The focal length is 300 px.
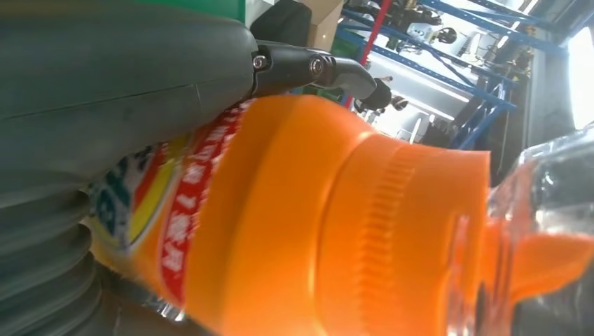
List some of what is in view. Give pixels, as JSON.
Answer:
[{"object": "bottle", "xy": [301, 224]}]

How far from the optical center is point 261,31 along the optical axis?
2.731 ft
